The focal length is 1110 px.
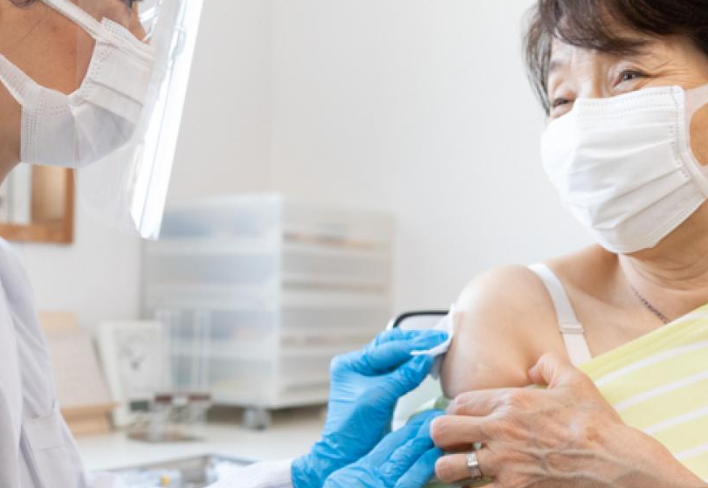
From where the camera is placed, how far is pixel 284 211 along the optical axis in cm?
227

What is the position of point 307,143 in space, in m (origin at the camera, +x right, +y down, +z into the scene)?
(-0.12, -0.24, 2.70)

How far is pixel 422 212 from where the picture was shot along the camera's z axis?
8.24 feet

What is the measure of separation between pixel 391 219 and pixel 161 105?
4.30ft

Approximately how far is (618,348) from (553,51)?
1.13ft

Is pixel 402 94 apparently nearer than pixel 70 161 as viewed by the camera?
No

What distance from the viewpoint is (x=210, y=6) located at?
254 cm

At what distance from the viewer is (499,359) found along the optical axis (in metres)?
1.17

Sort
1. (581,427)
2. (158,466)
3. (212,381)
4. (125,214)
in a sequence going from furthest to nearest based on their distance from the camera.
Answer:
(212,381), (158,466), (125,214), (581,427)

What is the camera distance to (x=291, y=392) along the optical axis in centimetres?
232

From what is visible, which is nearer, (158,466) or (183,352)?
(158,466)

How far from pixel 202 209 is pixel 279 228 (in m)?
0.23

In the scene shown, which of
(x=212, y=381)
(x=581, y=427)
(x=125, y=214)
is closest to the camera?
(x=581, y=427)

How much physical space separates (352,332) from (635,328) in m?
1.30

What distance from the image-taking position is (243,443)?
211 cm

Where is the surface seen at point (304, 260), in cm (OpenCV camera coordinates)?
(-11, 4, 233)

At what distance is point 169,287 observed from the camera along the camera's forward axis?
7.94ft

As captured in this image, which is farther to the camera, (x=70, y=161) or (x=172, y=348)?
(x=172, y=348)

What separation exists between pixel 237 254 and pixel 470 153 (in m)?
0.55

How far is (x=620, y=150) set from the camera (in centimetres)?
116

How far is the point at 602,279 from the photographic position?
1.30 m

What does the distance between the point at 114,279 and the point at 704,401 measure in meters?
1.52

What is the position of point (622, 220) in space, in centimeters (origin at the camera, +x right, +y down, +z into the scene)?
(28, -2, 120)
